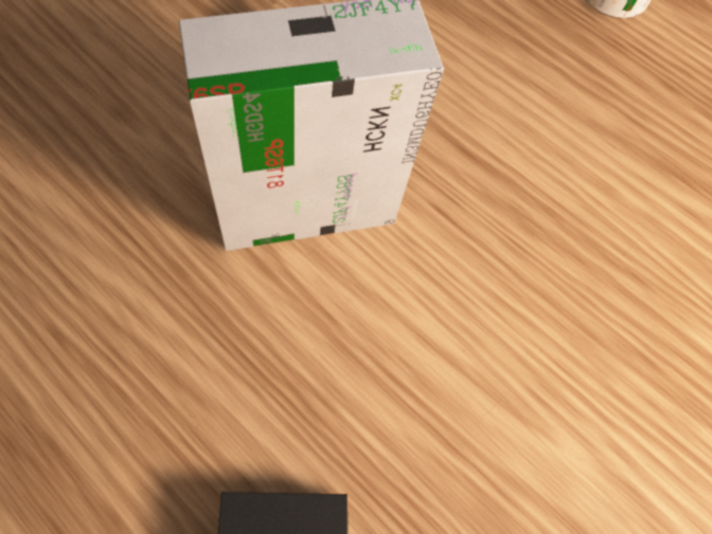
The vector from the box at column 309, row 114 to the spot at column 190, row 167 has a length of 0.210 metres.
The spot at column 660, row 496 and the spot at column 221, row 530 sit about 0.323 metres from each other.
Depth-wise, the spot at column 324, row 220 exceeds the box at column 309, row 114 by 0.130 metres.
